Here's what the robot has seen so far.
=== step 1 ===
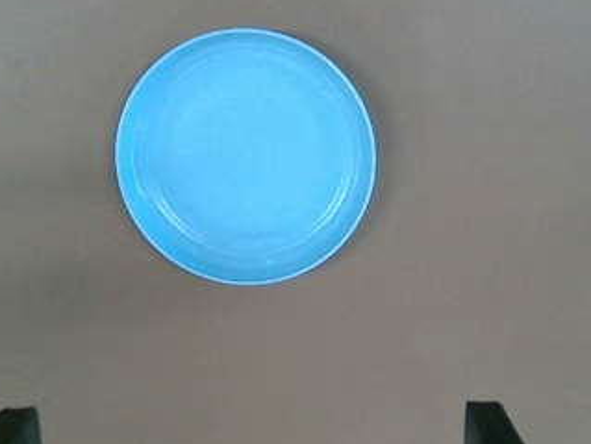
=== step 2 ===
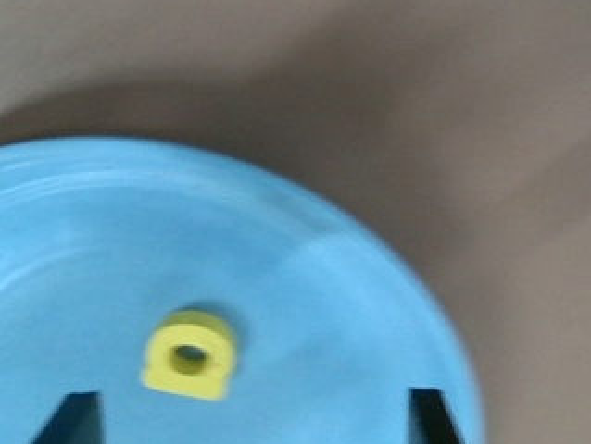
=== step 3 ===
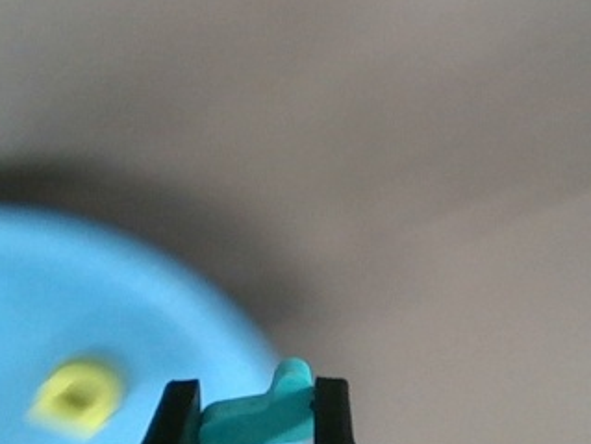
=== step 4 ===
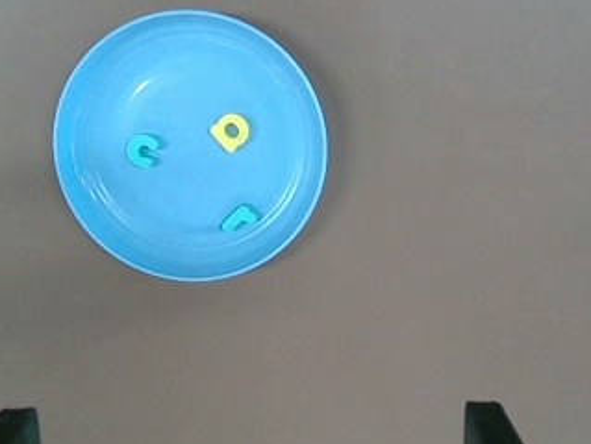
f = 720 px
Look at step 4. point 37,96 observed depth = 53.1 centimetres.
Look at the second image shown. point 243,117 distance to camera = 19.0 centimetres.
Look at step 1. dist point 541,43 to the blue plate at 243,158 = 24.7 centimetres.
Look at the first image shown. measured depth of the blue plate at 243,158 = 56.2 centimetres.
